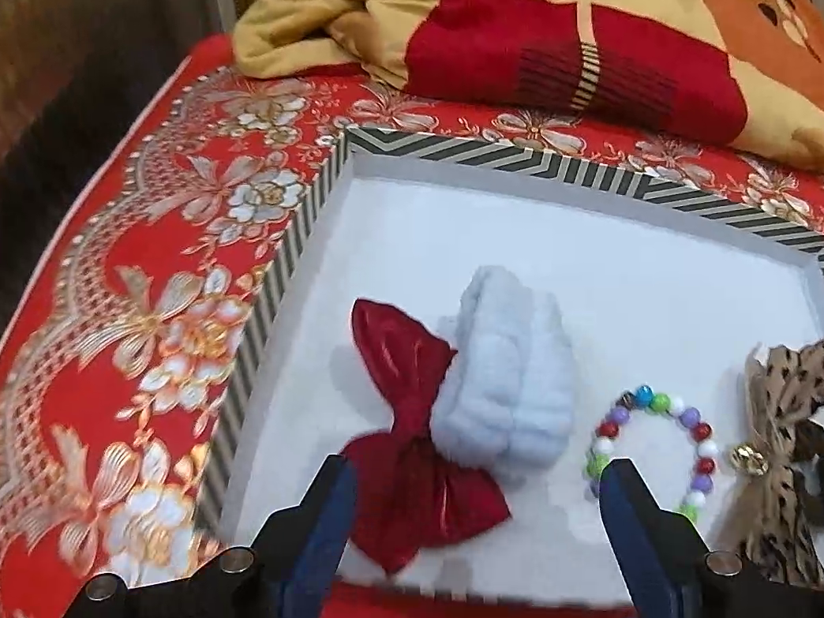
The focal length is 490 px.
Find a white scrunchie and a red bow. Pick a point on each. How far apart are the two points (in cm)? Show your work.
White scrunchie: pixel (503, 410), depth ≈ 17.1 cm
Red bow: pixel (419, 500), depth ≈ 17.2 cm
Offset across the image ≈ 4.5 cm
Depth offset = 17.2 − 17.1 = 0.1 cm
Distance = √(offset across the image² + depth offset²) = √(4.5² + 0.1²) = 4.5 cm
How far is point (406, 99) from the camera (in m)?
0.330
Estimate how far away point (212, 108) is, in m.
0.312
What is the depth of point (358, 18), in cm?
31.8
